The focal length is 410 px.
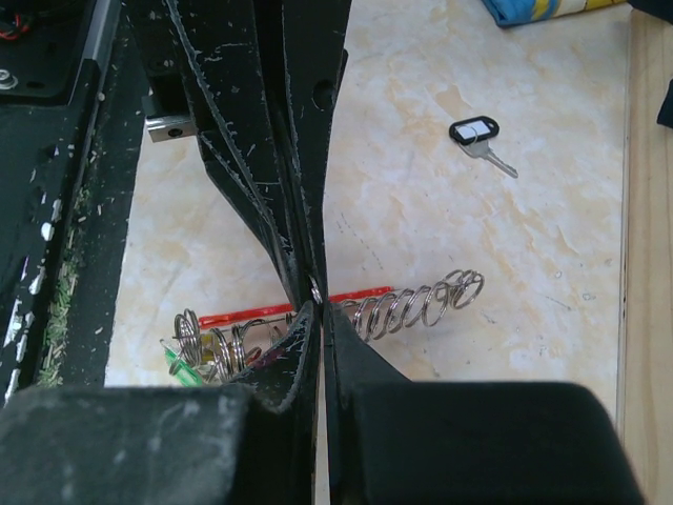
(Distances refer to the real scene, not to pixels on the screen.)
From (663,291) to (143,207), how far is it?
1.095ft

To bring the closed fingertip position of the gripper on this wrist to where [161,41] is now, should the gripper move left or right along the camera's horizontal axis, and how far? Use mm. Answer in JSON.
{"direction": "left", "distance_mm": 48}

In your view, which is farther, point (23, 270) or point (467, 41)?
point (467, 41)

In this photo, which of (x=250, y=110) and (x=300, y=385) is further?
(x=250, y=110)

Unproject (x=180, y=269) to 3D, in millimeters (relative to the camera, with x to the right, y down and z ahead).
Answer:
(-95, 8, 251)

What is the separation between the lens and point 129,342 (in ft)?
0.75

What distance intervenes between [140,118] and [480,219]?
26.7cm

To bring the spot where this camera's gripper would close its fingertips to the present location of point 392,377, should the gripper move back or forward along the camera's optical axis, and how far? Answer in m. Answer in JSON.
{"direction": "back", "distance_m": 0.066}

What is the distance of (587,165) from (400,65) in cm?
18.0

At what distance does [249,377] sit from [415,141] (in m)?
0.28

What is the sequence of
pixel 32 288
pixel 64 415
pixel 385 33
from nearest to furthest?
pixel 64 415 → pixel 32 288 → pixel 385 33

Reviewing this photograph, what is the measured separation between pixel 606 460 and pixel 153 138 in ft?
0.59

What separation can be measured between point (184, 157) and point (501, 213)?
23.2 centimetres

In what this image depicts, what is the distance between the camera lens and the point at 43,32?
29.8 cm

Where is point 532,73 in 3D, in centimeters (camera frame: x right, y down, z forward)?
(18.4, -17.1, 38.3)

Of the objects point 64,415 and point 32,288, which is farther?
point 32,288

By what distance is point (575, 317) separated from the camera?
0.918ft

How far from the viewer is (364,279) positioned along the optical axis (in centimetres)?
26.7

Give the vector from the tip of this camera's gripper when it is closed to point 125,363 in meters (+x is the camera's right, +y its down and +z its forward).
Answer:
(-0.111, 0.038, 0.074)

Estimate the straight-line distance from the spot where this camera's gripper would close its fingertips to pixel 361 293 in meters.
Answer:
0.11

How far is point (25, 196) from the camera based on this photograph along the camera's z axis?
0.25 metres

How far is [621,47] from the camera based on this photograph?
1.384 ft

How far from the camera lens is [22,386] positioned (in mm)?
215

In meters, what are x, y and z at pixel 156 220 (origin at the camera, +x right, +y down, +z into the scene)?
(-0.115, -0.023, 0.262)

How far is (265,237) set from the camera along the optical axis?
0.17 meters

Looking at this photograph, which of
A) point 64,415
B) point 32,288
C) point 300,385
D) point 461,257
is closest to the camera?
point 64,415

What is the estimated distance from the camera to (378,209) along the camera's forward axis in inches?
11.48
